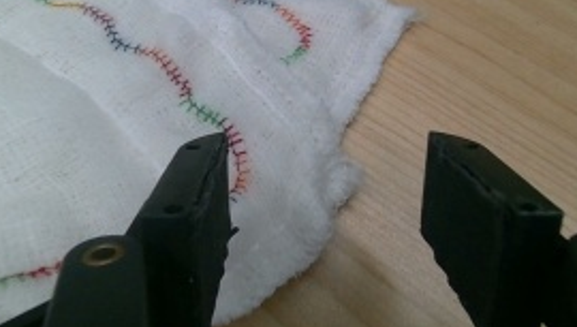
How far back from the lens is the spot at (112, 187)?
Estimated at 10.7 centimetres.

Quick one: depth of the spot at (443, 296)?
Around 12.5 centimetres.

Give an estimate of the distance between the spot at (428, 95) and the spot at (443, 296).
About 6.4 centimetres apart.

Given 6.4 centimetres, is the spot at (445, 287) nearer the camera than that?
No.

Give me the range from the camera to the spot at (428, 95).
Roughly 15.3 centimetres.

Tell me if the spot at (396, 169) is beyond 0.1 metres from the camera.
Yes.

